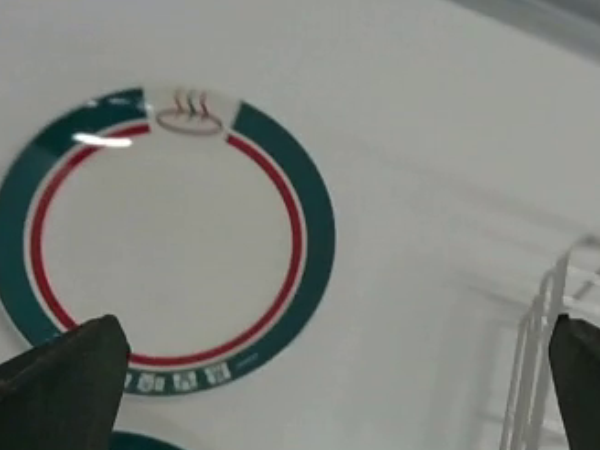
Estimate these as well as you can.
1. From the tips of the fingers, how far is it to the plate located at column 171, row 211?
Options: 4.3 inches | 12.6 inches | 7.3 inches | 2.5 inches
12.6 inches
